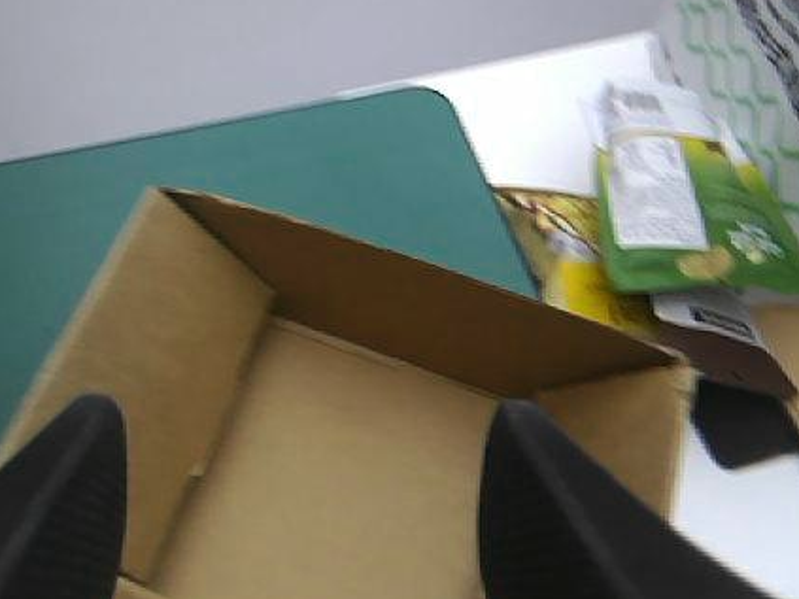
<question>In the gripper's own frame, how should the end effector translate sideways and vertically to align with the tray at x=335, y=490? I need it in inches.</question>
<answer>0.8 right, 10.2 down</answer>
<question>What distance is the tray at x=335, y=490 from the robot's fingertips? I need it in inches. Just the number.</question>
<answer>16.8</answer>
